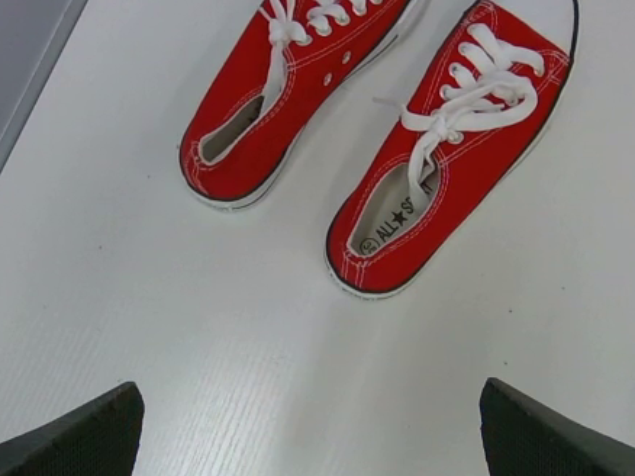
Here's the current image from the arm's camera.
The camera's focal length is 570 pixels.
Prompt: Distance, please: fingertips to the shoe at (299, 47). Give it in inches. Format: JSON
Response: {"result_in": 10.1}

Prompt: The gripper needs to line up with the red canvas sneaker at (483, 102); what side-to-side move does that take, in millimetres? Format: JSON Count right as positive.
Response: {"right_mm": 105}

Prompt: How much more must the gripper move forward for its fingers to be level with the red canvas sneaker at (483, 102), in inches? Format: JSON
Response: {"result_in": 9.3}

